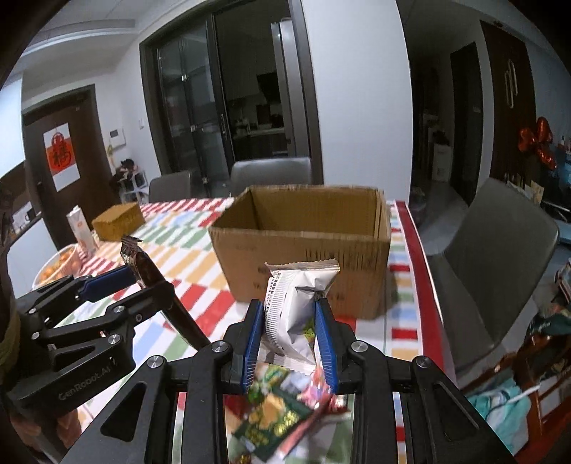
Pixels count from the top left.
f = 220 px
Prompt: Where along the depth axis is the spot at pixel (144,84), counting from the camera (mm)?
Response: 1297 mm from the camera.

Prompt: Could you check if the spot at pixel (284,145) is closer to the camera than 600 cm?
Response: yep

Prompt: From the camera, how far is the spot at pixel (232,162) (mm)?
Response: About 1669 mm.

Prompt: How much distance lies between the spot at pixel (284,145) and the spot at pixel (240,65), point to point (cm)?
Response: Somewhere around 169.5 cm.

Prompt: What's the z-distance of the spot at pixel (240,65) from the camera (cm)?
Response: The depth is 272.2 cm.

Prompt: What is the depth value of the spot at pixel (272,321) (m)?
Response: Approximately 0.110 m.

